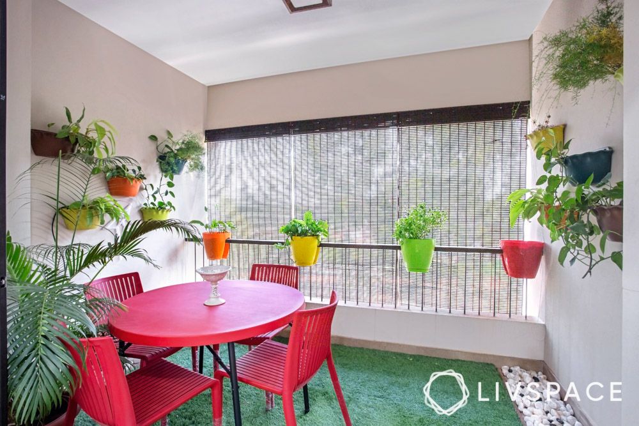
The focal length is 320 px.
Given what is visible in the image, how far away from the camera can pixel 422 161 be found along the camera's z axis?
3.04 metres

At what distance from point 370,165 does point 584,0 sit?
6.12 feet

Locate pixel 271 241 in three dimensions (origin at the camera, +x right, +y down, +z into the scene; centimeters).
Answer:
(-51, 30, 340)

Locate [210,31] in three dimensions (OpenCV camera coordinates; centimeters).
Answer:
(-91, -151, 262)

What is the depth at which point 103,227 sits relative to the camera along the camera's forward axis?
99.6 inches

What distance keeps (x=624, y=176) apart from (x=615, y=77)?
0.52 meters

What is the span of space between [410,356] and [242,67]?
3258 millimetres

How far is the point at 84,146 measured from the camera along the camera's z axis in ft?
7.16

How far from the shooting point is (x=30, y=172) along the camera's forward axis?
2.04 metres

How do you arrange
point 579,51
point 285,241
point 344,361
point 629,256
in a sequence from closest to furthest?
point 629,256 → point 579,51 → point 344,361 → point 285,241

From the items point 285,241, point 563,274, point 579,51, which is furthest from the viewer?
point 285,241

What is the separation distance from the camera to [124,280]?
7.70 feet

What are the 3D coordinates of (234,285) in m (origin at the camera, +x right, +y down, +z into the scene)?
(-0.63, 0.54, 2.36)

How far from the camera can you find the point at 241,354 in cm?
286

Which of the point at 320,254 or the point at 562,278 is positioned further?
the point at 320,254

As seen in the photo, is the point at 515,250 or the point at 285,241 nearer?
the point at 515,250

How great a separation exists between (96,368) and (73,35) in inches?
95.4

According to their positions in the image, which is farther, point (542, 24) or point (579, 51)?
point (542, 24)

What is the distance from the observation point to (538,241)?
261 centimetres

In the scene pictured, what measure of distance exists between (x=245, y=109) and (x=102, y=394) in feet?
9.95

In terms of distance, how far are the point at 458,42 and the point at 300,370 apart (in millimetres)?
2929

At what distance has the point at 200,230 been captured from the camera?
3.68m

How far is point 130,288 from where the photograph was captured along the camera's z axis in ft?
7.79
